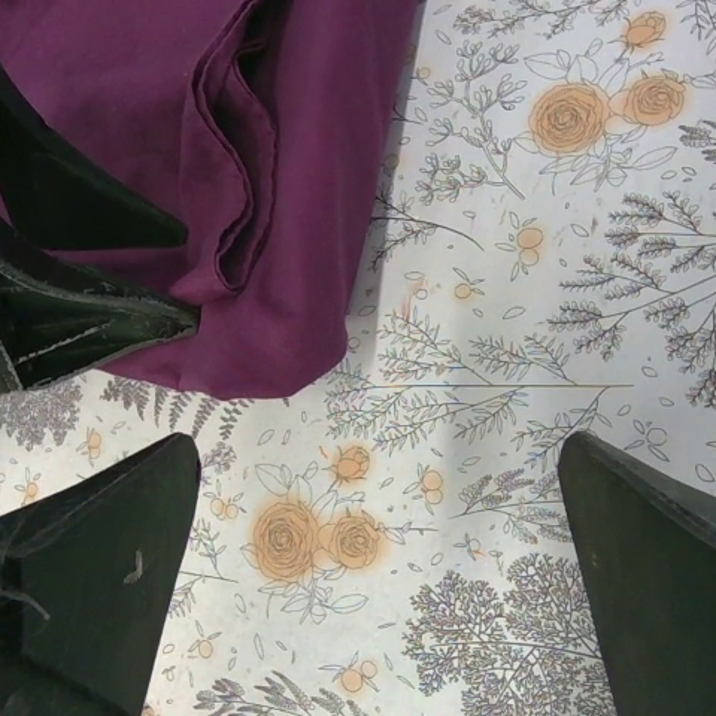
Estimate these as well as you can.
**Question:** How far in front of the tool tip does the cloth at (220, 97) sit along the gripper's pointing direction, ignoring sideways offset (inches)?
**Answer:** 8.5 in

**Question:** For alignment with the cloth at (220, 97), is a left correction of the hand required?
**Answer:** yes

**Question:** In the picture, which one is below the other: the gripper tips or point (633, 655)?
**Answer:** point (633, 655)

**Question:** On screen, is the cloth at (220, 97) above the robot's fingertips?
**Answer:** yes

